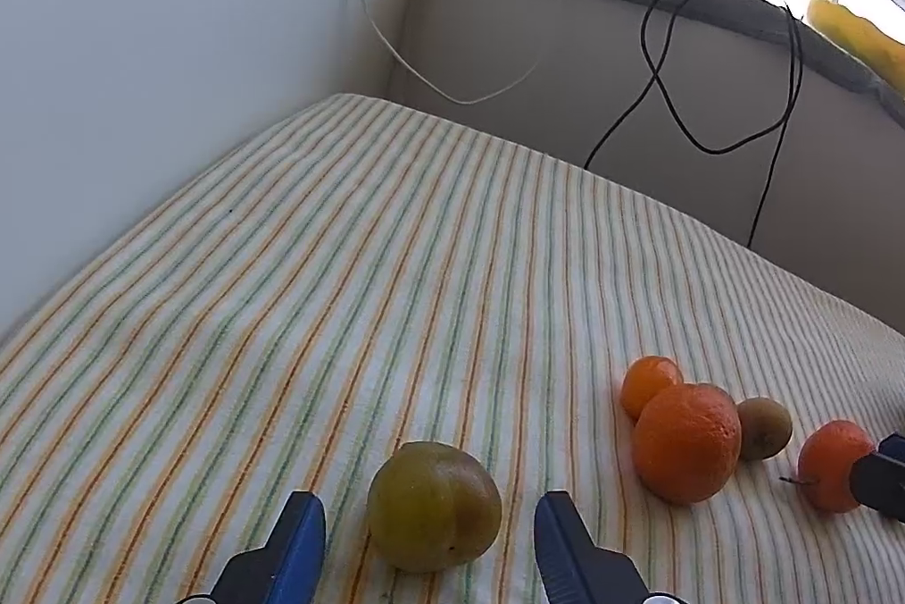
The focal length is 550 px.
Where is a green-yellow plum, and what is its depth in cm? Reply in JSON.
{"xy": [433, 506], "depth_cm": 11.7}
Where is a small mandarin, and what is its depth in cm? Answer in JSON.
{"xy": [832, 465], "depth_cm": 16.9}
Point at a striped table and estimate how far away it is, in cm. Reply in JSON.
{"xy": [351, 269], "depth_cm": 21.1}
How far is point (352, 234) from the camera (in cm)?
22.9
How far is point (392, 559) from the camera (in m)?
0.12
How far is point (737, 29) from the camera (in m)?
0.38
